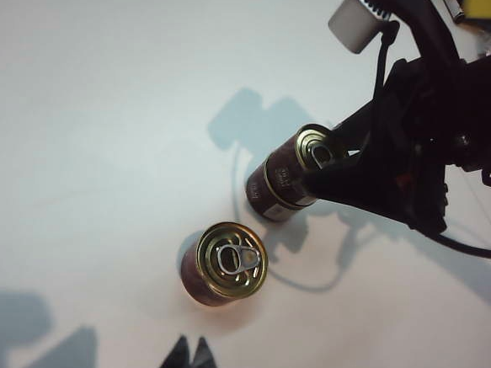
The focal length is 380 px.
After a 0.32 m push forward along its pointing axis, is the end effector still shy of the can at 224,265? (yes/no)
no
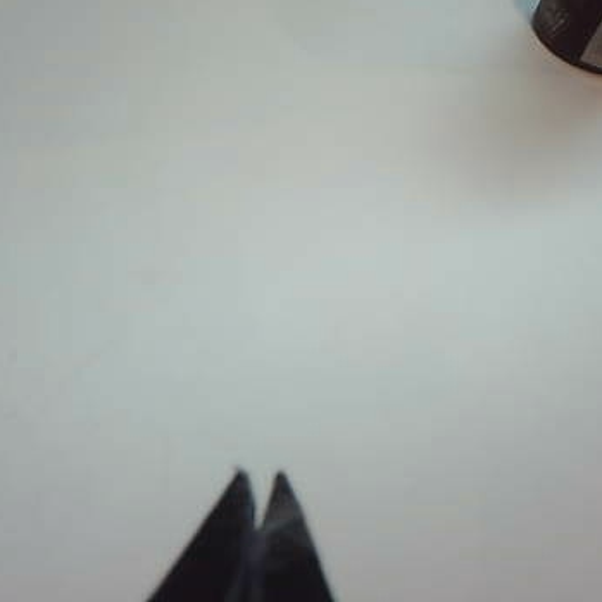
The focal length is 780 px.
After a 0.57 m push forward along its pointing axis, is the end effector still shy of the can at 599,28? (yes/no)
no
